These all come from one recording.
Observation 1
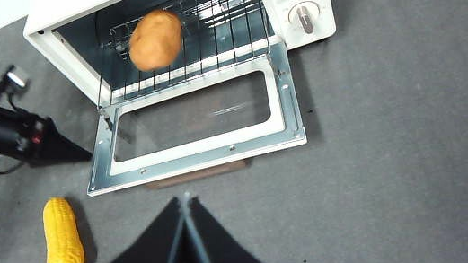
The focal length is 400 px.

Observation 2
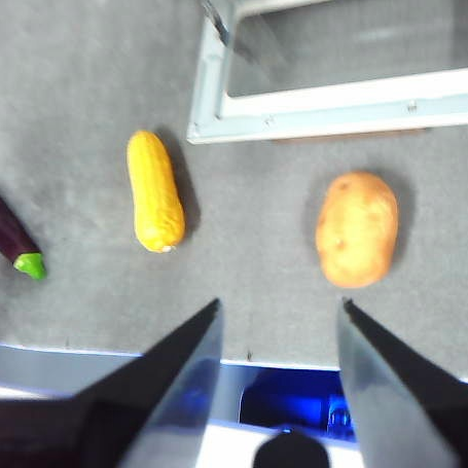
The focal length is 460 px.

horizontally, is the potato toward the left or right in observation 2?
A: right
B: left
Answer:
A
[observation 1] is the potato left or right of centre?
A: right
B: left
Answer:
B
